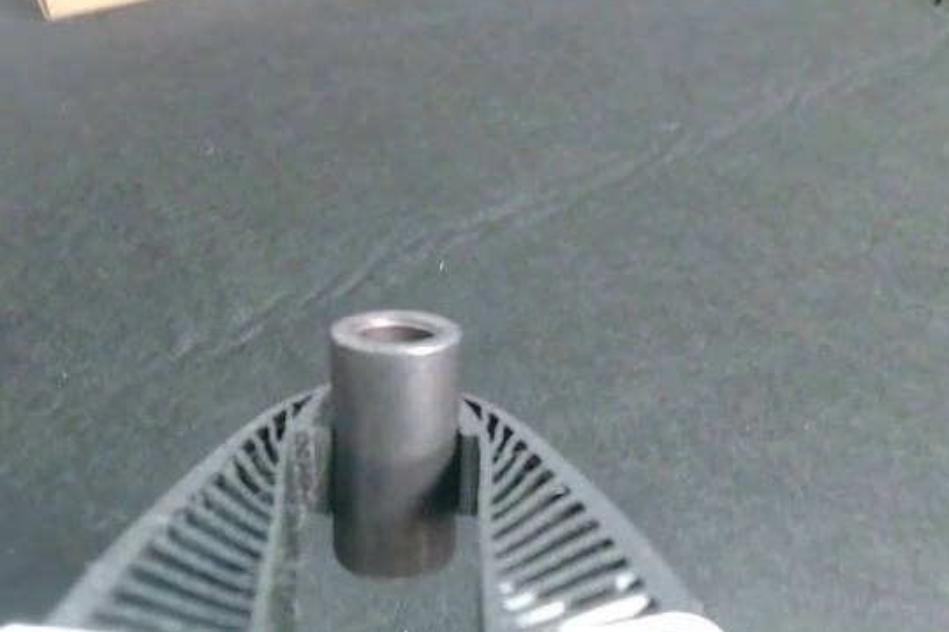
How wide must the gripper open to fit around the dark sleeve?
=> 2 centimetres
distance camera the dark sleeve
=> 11 centimetres
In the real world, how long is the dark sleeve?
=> 4 centimetres
